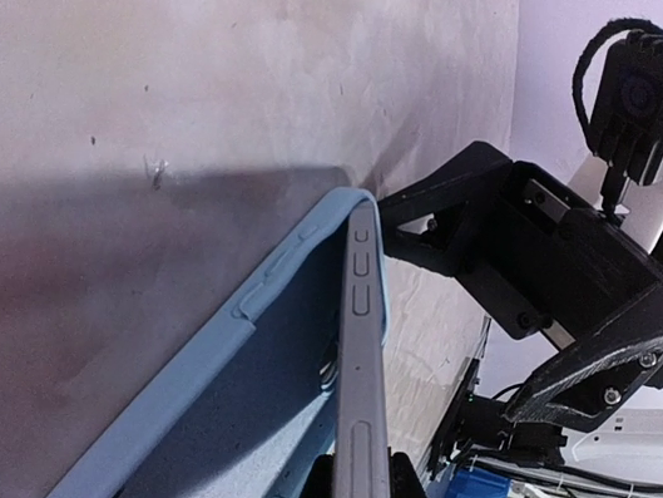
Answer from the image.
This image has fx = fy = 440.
Of point (542, 427) and point (545, 122), is the latter farther from the camera?
A. Yes
B. No
A. Yes

What's the depth of point (474, 265) in this frame?
A. 210 mm
B. 449 mm
C. 958 mm
A. 210 mm

Tell me how far into the scene point (97, 94) sits, measured from the camera.
A. 96 mm
B. 64 mm
B. 64 mm

